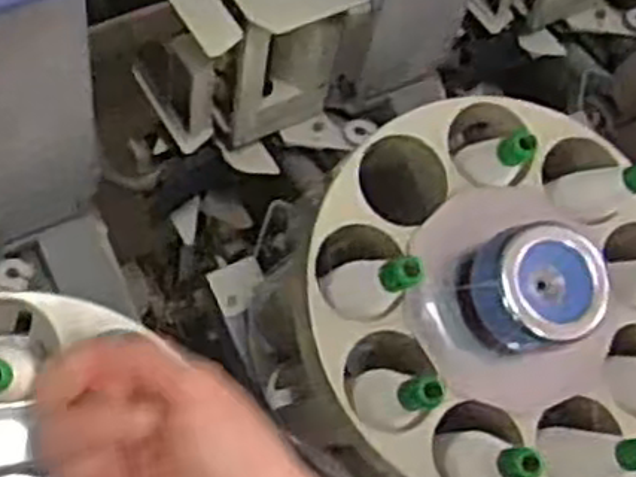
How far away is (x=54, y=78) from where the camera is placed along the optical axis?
0.574 metres

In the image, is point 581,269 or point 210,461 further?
point 581,269

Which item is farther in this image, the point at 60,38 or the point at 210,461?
the point at 60,38

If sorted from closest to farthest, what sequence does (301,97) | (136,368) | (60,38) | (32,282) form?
(136,368)
(60,38)
(32,282)
(301,97)

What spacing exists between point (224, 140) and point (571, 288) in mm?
351

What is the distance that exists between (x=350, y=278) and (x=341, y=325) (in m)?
0.029

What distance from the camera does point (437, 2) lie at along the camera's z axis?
0.752 meters

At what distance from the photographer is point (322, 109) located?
0.851 metres

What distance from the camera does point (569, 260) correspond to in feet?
1.934

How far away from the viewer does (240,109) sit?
2.612 feet

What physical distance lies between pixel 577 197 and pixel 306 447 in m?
0.251

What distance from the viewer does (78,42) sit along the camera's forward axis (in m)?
0.567

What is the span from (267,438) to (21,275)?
40.8cm

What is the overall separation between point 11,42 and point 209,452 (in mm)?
275

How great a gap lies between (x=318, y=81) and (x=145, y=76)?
15.0cm

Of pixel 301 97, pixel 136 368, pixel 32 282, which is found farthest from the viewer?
pixel 301 97

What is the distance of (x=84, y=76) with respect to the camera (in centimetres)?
59.0

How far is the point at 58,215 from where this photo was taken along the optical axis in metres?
0.685

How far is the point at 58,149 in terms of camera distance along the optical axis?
624 millimetres

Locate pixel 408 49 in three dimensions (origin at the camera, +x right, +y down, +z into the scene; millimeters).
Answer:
(70, -146, 785)

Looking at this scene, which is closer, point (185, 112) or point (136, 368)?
point (136, 368)

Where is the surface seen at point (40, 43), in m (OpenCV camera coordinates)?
(-0.156, -0.110, 0.549)

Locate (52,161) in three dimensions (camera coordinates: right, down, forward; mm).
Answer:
(-170, -49, 630)
